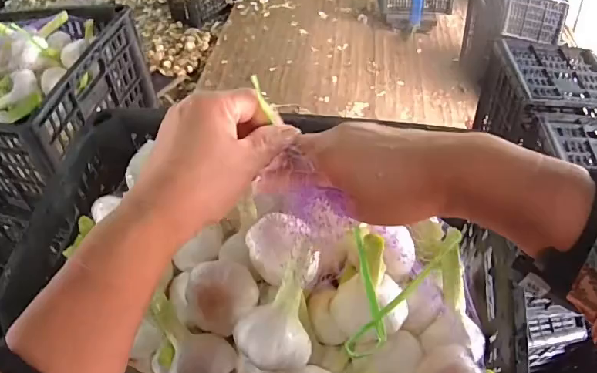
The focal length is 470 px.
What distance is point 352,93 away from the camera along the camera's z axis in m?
2.39

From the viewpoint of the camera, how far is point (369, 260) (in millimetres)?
308

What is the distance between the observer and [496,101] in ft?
3.52

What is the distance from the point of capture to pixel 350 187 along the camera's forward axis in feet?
0.98

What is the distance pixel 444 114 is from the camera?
7.462 ft

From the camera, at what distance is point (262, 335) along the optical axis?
0.32m

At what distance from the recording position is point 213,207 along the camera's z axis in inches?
10.51

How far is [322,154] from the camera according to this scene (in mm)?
305

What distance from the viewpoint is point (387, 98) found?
2.40 m
